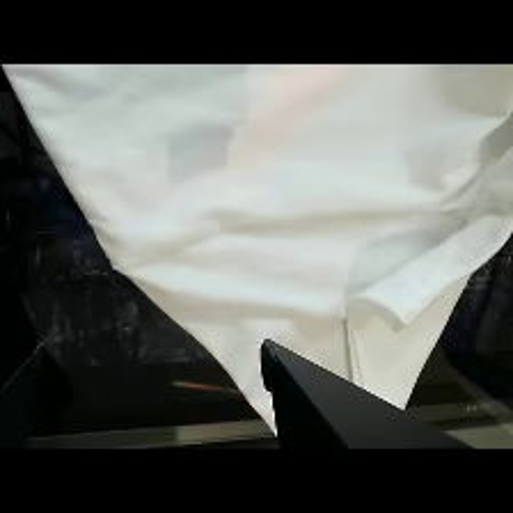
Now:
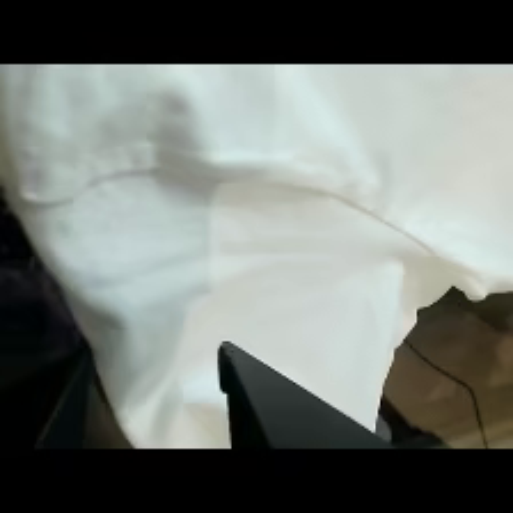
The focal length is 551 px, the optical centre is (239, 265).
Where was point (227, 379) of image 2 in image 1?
on the gripper
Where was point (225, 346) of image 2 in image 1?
on the gripper
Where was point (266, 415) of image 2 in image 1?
on the gripper
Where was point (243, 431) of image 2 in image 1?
on the gripper
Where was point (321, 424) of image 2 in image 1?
on the gripper
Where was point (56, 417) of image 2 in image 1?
on the gripper
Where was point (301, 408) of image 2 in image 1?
on the gripper
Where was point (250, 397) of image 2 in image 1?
on the gripper
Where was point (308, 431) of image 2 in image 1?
on the gripper
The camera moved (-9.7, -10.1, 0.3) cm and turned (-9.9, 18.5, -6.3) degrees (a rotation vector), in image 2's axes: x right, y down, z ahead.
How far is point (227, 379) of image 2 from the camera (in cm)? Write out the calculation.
Match in image 1: it moves with the camera, so can't triangulate
Depth: about 14.8 cm
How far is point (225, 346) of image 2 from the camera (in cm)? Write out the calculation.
Match in image 1: it moves with the camera, so can't triangulate
Depth: about 15.9 cm
